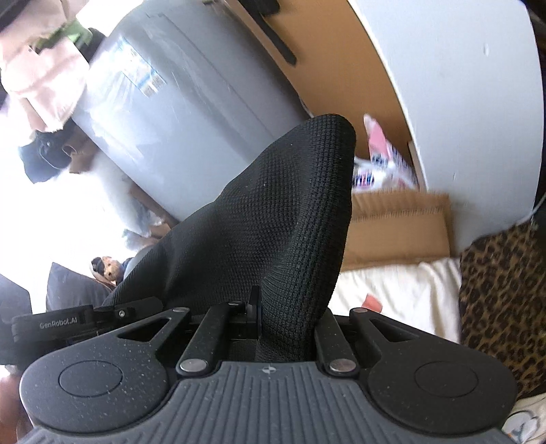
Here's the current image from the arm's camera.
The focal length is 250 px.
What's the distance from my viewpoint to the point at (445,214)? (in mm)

The camera depth at the point at (445,214) is 360 millimetres.

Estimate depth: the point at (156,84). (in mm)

The point at (156,84) lies at roughly 431 millimetres from the camera.

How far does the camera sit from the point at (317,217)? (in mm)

Relative to the camera, the point at (317,217) sits at a depth of 89 millimetres.

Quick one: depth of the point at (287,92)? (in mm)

Relative to the camera, the point at (287,92) sits at a depth of 664 millimetres.

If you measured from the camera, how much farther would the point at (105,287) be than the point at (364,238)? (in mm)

Behind the point at (364,238), at a greater camera distance, sits the point at (105,287), by 343 millimetres.

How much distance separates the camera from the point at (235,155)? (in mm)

Measured from the camera, the point at (235,155) is 536 millimetres away.

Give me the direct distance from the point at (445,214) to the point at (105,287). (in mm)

The real-world distance between the point at (445,214) and the point at (105,287) is approximately 1065 millimetres.

